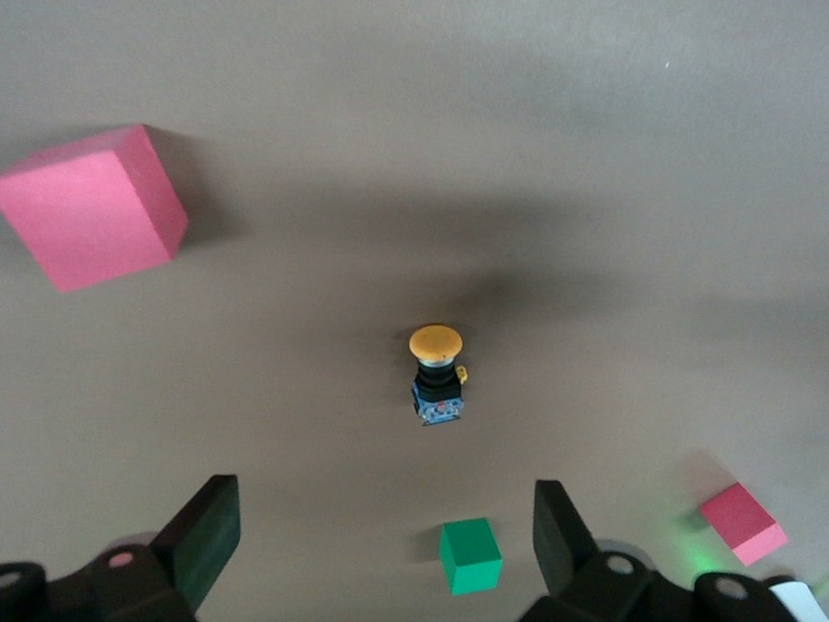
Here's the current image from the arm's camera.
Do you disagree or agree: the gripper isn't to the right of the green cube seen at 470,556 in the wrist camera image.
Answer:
agree
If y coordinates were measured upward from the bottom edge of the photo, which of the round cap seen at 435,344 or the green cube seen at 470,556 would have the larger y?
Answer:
the round cap
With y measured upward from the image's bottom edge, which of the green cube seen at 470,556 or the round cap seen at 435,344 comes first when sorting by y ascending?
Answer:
the green cube
